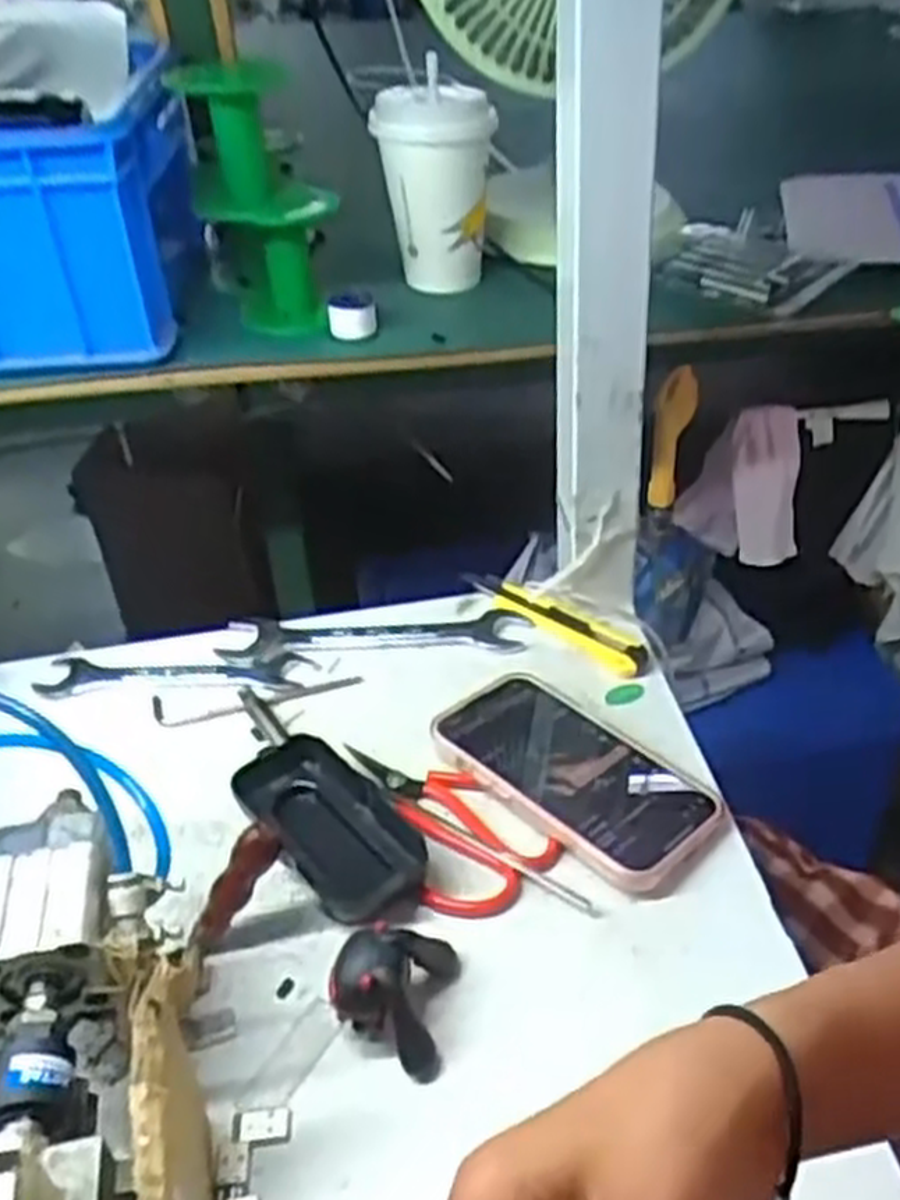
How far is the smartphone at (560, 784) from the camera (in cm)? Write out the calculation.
Opposite edges: (466, 698), (686, 861)
Real size parallel to the image plane: about 14.2 cm
Size in the image = sqrt((686 - 466)^2 + (861 - 698)^2) = 274 px
Focal length: about 1090 px
Depth = focal length * real size / size in the image = 1090 * 14.2 / 274 = 56.5 cm
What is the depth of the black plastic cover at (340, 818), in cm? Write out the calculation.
Opposite edges: (264, 748), (390, 905)
Real size parallel to the image plane: about 9.8 cm
Size in the image = sqrt((390 - 264)^2 + (905 - 748)^2) = 201 px
Depth = focal length * real size / size in the image = 1090 * 9.8 / 201 = 53.1 cm
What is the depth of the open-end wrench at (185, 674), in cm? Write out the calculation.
Opposite edges: (34, 683), (287, 674)
Real size parallel to the image plane: about 14.5 cm
Size in the image = sqrt((287 - 34)^2 + (683 - 674)^2) = 253 px
Depth = focal length * real size / size in the image = 1090 * 14.5 / 253 = 62.5 cm
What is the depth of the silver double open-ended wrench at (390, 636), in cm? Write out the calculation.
Opposite edges: (215, 654), (523, 642)
Real size parallel to the image plane: about 18.5 cm
Size in the image = sqrt((523 - 215)^2 + (654 - 642)^2) = 308 px
Depth = focal length * real size / size in the image = 1090 * 18.5 / 308 = 65.5 cm
